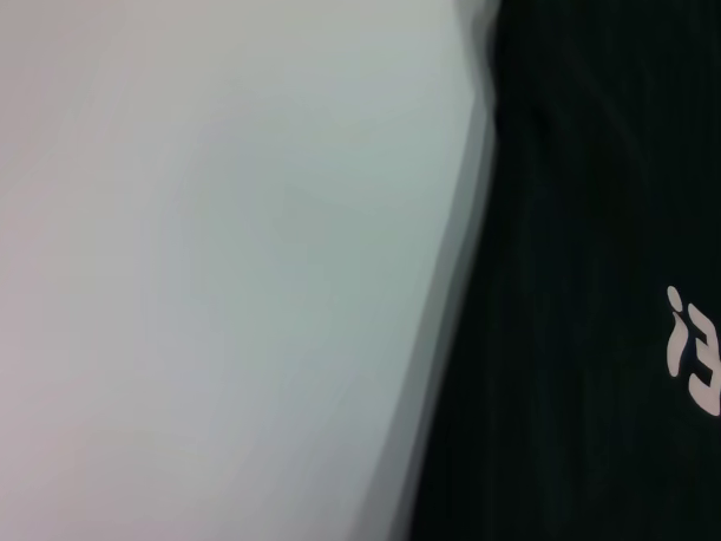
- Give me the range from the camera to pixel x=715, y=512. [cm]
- It's roughly 33.2 centimeters from the lens.
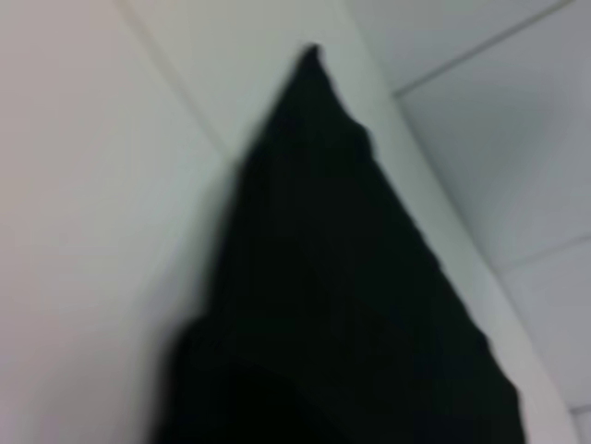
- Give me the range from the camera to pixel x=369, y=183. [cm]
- It's roughly 53.8 centimeters from the lens.
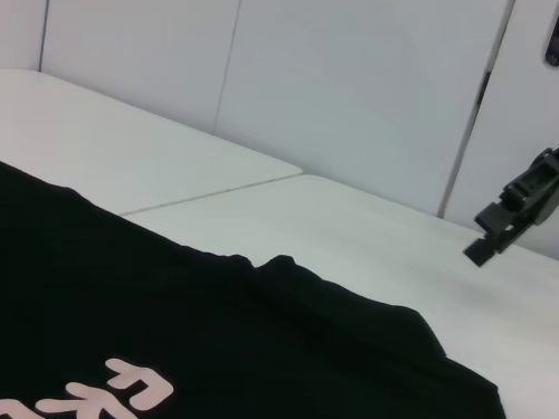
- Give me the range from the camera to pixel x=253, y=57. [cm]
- It's roughly 103.0 centimeters from the lens.
